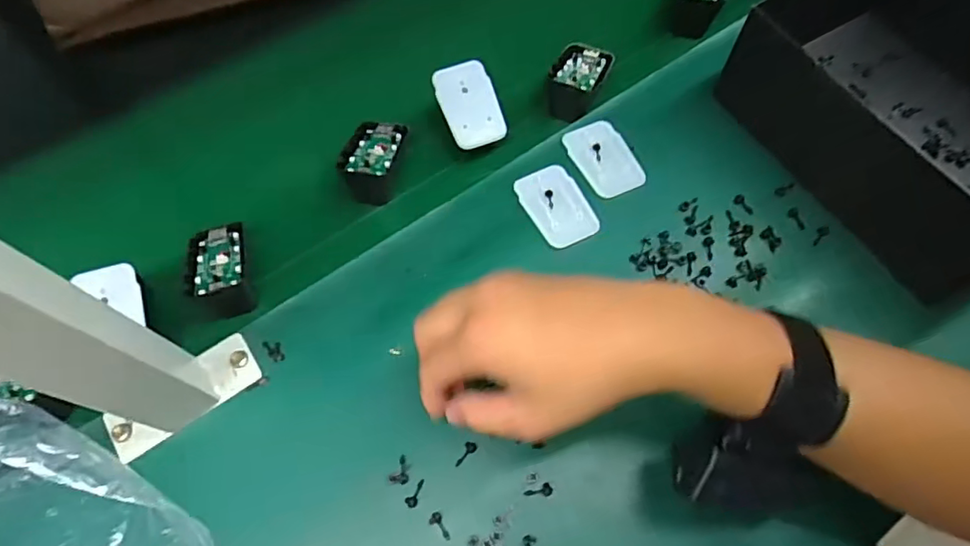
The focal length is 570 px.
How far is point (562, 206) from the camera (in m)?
0.43
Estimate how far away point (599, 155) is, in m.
0.45
